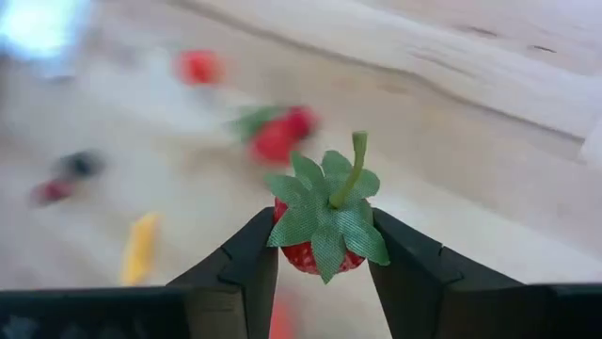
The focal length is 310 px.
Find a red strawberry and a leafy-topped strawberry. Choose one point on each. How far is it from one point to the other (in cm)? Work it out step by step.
Red strawberry: at (199, 66), depth: about 22.6 cm
Leafy-topped strawberry: at (324, 234), depth: about 9.0 cm
Difference across the image: about 12.5 cm
Depth difference = 22.6 - 9.0 = 13.6 cm
Total distance = sqrt(difference across the image^2 + depth difference^2) = sqrt(12.5^2 + 13.6^2) = 18.5 cm
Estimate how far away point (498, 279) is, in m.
0.060
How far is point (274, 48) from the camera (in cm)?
22.4
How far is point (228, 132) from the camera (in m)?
0.242
